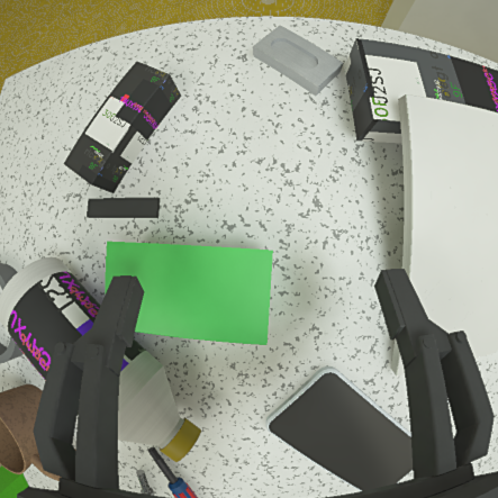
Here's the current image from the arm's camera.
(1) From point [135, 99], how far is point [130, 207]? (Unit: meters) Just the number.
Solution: 0.076
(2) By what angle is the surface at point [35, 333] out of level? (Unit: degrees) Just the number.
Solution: 13
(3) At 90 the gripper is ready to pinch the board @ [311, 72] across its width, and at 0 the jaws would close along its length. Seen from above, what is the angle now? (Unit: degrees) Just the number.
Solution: 41
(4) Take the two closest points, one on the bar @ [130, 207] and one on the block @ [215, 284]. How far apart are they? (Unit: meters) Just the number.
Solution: 0.019
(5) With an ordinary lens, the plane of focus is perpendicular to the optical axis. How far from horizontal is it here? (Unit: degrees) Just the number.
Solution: 4
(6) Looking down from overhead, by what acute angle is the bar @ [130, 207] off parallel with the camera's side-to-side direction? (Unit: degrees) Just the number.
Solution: 3
